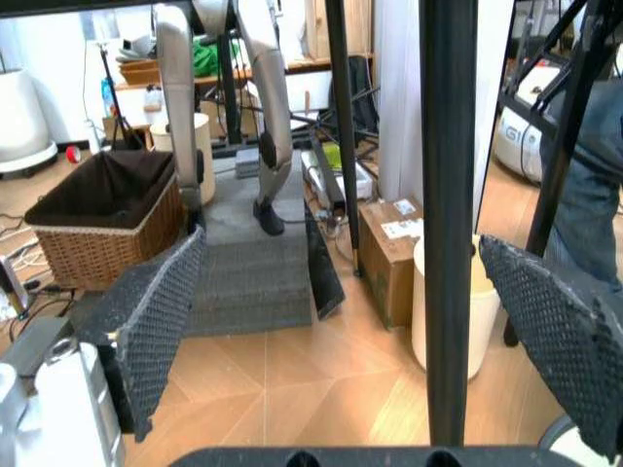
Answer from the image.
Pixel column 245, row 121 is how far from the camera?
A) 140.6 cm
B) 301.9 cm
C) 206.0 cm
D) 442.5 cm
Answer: C)
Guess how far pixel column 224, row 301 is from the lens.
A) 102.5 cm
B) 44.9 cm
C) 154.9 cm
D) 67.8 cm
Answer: A)
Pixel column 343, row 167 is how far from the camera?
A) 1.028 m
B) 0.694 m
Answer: A)
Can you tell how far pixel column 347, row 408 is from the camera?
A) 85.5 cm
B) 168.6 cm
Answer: A)
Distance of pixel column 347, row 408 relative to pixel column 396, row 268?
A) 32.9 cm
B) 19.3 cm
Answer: A)
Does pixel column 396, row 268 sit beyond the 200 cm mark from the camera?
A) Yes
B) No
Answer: B)
